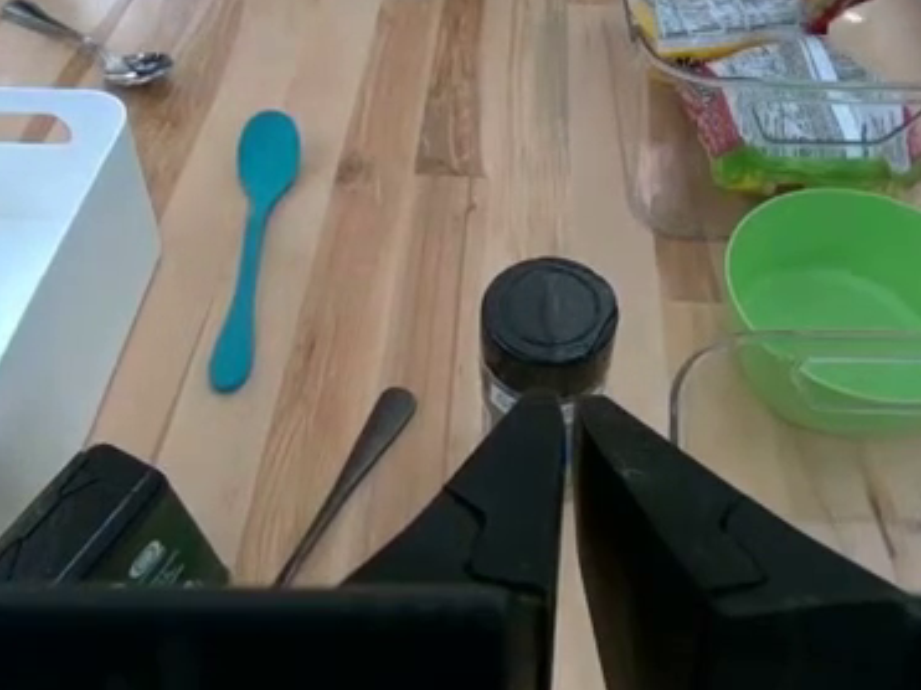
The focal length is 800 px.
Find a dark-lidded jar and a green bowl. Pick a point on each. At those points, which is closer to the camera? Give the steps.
Dark-lidded jar: at (552, 313), depth ≈ 25.6 cm
Green bowl: at (845, 261), depth ≈ 39.7 cm
Comparison: 25.6 < 39.7
Closer: dark-lidded jar
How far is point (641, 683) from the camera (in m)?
0.073
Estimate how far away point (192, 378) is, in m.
0.366
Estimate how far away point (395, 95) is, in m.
0.504
